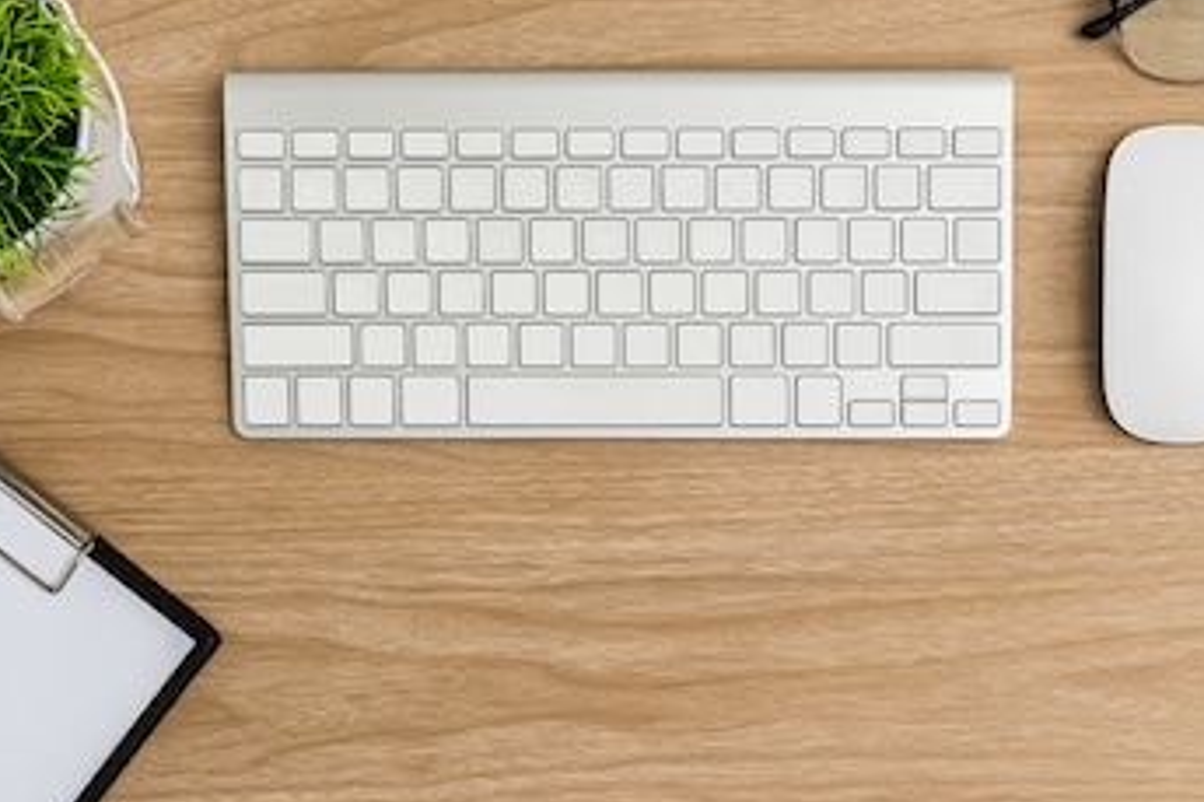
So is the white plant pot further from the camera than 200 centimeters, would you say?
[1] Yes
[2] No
2
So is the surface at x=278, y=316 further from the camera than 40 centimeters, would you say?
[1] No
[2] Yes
2
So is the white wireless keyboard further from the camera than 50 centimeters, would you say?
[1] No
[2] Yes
2
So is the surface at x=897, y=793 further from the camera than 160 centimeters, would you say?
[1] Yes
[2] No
2
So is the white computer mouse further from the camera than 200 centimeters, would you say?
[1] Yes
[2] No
2
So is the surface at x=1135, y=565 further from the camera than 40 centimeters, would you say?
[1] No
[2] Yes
2
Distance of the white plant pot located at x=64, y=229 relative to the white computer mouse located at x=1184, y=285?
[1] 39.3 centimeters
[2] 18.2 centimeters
1
